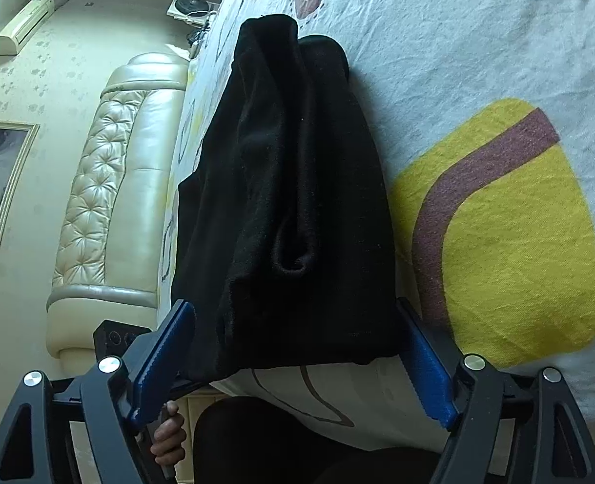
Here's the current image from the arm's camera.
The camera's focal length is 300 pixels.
**Estimate the real-world distance between the cream tufted headboard at column 114, row 200 and the spot at pixel column 180, row 453. Say it as you would aloud.**
one hundred twenty-nine centimetres

**What's the camera depth reading for the spot at pixel column 92, row 377? Say it as you would aloud.**
six centimetres

**what depth is the cream tufted headboard at column 114, row 200 at
Say it as you would aloud.**
one hundred twenty-two centimetres

**How far off is the spot at pixel column 180, row 453 from whoever took this picture? Say it as you would aloud.**
twenty-five centimetres

**what is distance of the spot at pixel column 146, row 263 to the camera
Say it as you would aloud.**
one hundred sixteen centimetres

